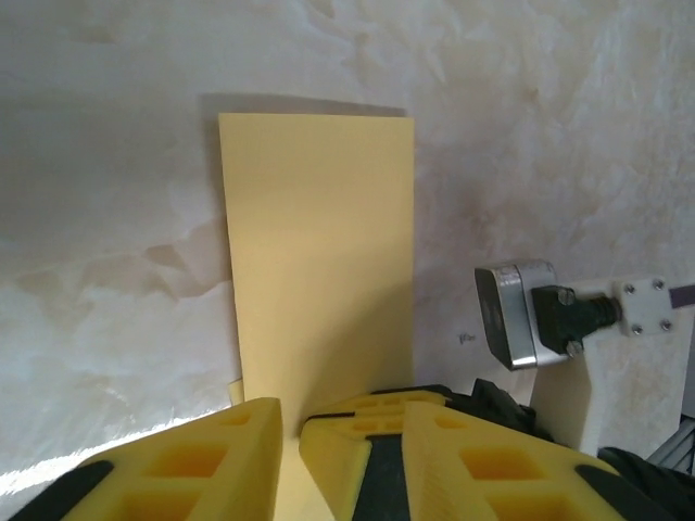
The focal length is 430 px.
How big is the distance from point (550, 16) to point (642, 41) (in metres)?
0.138

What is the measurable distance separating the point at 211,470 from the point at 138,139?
0.109 metres

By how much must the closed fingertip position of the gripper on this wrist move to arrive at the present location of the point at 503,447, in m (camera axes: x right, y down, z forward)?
(0.026, -0.004, -0.023)

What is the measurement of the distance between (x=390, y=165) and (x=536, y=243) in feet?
0.465

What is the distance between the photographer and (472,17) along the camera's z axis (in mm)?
220

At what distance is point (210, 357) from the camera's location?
6.39 inches

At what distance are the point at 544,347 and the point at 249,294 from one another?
11.3cm

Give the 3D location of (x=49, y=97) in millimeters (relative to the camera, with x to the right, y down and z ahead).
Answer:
(-85, -49, 123)

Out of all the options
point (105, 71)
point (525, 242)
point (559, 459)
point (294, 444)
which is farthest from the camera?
point (525, 242)

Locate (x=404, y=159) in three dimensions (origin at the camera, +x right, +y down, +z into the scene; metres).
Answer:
(0.031, -0.050, 0.204)

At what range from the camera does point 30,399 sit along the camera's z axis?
13.0cm

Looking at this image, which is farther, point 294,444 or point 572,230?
point 572,230

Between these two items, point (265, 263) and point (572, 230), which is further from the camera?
point (572, 230)

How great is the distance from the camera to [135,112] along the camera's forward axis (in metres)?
0.136

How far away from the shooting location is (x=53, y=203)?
127mm

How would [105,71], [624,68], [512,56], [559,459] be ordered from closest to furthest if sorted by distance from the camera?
1. [559,459]
2. [105,71]
3. [512,56]
4. [624,68]

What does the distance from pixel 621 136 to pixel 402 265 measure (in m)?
0.253

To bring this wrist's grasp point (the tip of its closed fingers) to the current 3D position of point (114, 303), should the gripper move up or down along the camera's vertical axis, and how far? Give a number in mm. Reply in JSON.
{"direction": "up", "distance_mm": 21}

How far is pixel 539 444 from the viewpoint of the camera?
0.229 feet

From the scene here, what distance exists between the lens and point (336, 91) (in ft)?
0.585

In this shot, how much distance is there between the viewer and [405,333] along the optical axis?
0.721ft

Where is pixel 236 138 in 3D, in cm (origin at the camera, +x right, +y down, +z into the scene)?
(-3.8, -4.6, 15.6)

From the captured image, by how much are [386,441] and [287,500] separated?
7.0 centimetres

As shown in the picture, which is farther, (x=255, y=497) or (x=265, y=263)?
(x=265, y=263)

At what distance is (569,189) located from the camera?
300 millimetres

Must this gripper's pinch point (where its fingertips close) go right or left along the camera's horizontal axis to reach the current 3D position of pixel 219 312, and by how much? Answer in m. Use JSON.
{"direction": "left", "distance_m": 0.046}

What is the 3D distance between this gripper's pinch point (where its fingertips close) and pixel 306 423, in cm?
9.7
